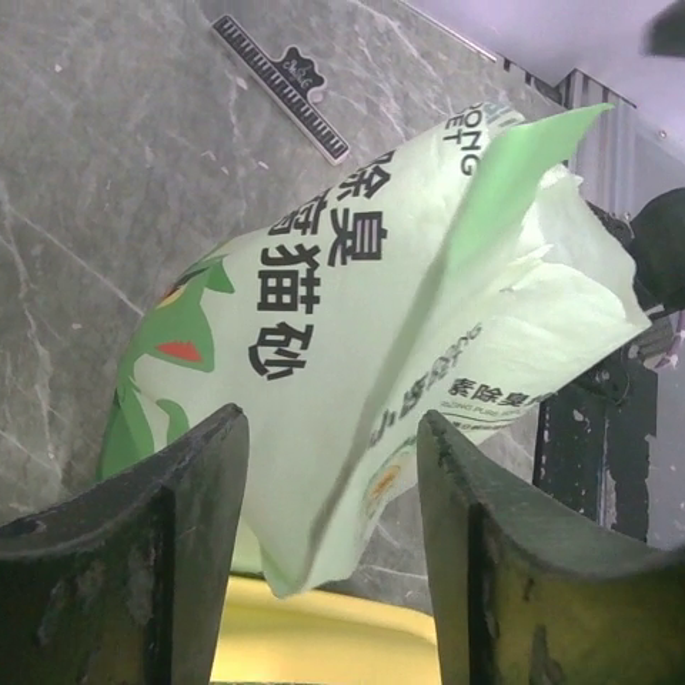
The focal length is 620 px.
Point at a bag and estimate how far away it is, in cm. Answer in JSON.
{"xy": [481, 231], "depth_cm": 16.0}
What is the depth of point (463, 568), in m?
0.087
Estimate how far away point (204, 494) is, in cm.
10.7
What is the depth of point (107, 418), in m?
0.364
